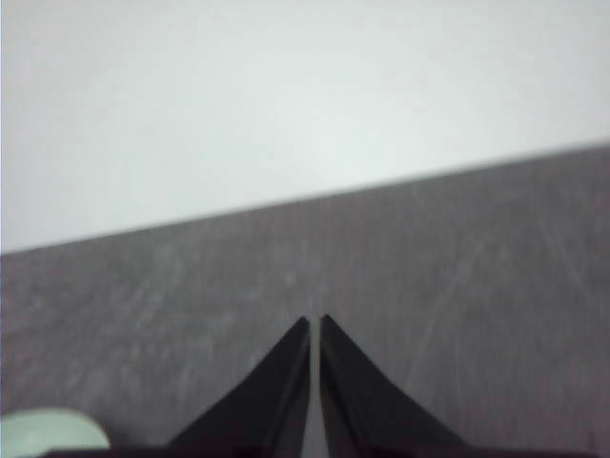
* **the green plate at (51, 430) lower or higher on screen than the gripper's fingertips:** Lower
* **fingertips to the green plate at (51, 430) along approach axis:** 5.3 in
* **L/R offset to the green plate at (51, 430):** Left by 7.5 in
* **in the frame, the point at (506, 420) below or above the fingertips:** Below
